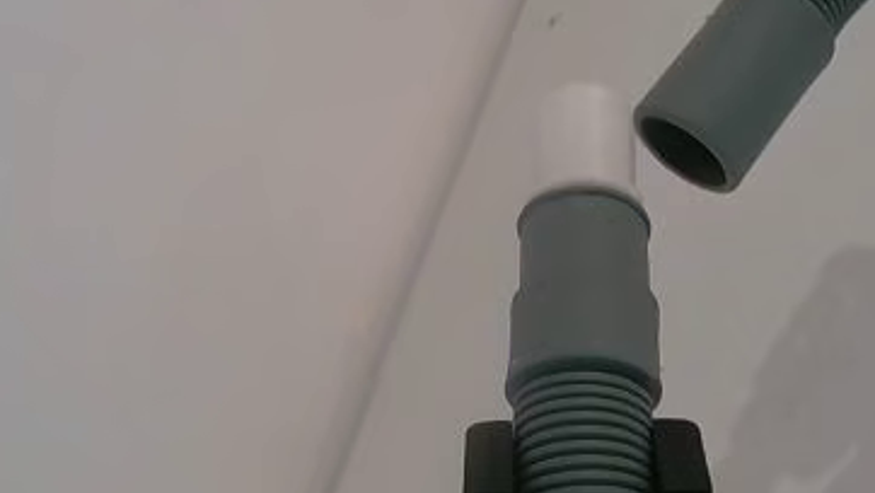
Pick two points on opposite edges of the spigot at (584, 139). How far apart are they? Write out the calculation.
Actual size ≈ 1.7 cm
Endpoints: (538, 137), (635, 142)
Apparent size = sqrt((635 - 538)^2 + (142 - 137)^2) = 97 px
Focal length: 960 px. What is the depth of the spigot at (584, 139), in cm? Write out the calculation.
Distance = focal length * actual size / apparent size = 960 * 1.7 / 97 = 16.8 cm
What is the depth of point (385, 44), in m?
0.465
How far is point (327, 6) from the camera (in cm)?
43.7
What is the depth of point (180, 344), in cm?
37.9
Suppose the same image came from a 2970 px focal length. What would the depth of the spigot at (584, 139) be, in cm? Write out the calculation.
Distance = focal length * actual size / apparent size = 2970 * 1.7 / 97 = 52.1 cm
